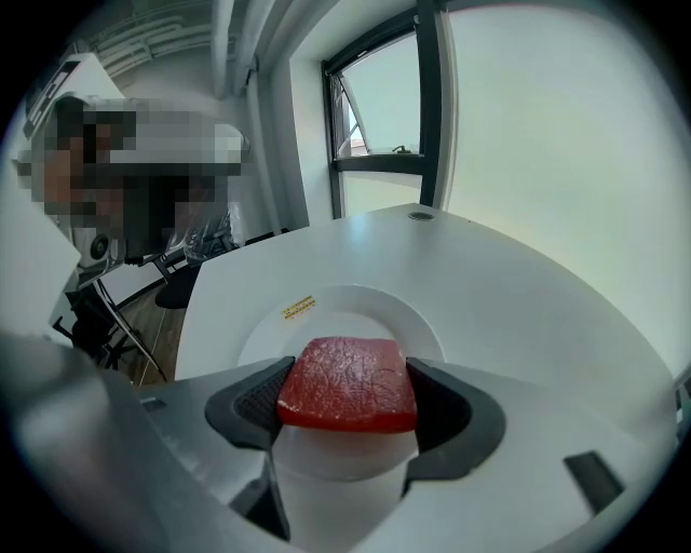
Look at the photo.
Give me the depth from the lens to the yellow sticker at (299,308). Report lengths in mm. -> 156 mm
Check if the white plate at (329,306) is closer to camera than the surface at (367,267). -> Yep
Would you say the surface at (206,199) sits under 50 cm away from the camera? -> Nope
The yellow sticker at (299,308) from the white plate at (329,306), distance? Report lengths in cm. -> 3.0 cm
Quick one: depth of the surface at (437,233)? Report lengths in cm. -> 29.3 cm
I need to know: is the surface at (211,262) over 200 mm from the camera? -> Yep
